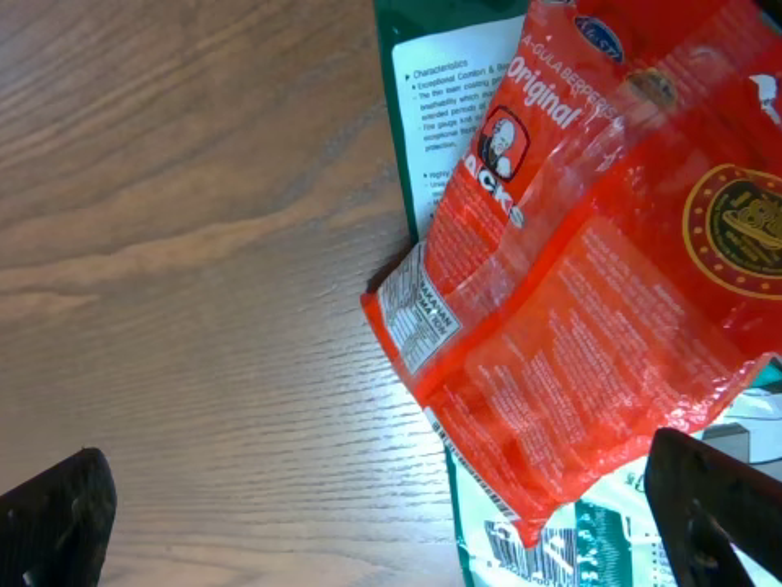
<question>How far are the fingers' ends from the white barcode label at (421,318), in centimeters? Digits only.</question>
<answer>7.8</answer>
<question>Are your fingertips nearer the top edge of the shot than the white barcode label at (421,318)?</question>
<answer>no</answer>
